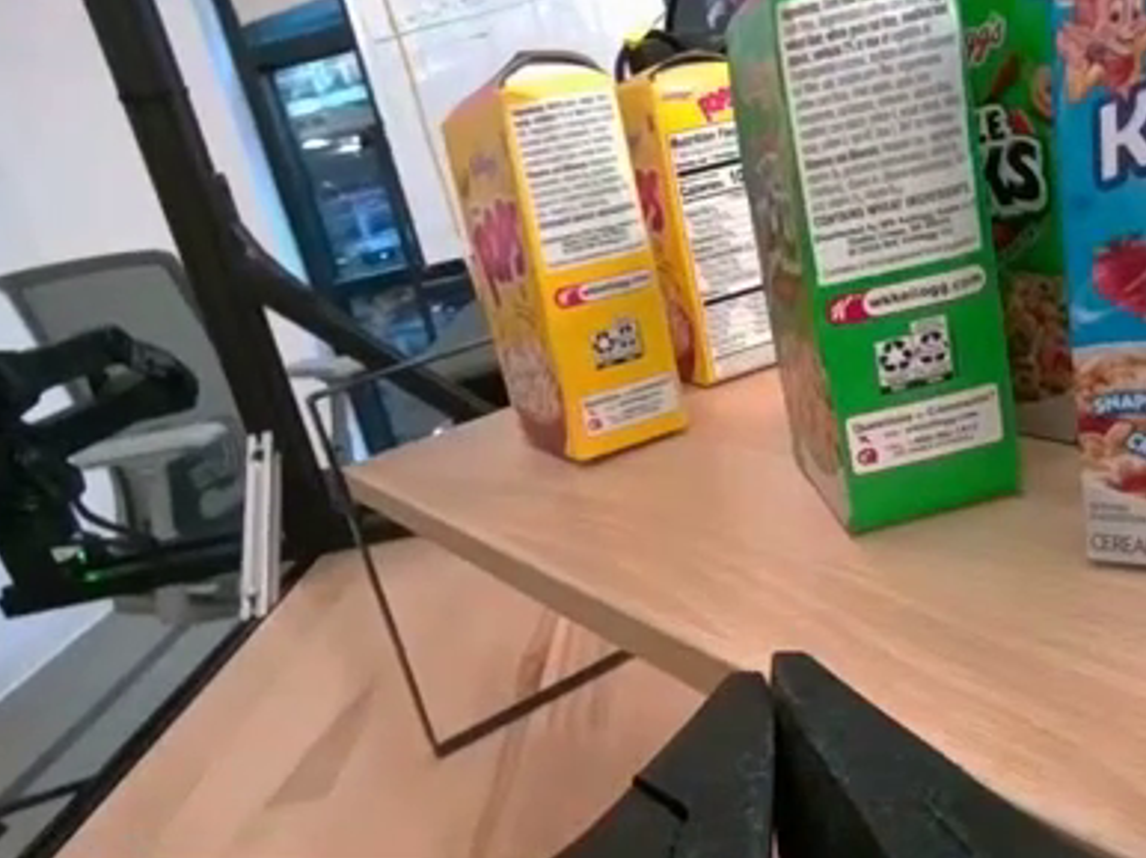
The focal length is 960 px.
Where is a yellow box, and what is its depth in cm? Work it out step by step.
Location: (675, 99)
Opposite edges: (670, 60), (723, 379)
Span in the image = sqrt((723 - 670)^2 + (379 - 60)^2) = 323 px
Actual span ≈ 12.5 cm
Distance from the camera = focal length * actual span / span in the image = 960 * 12.5 / 323 = 37.2 cm
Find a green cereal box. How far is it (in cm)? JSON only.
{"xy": [1037, 375], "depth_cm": 26.3}
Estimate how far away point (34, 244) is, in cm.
285.9
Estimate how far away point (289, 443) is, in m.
0.769
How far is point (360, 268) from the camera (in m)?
3.764
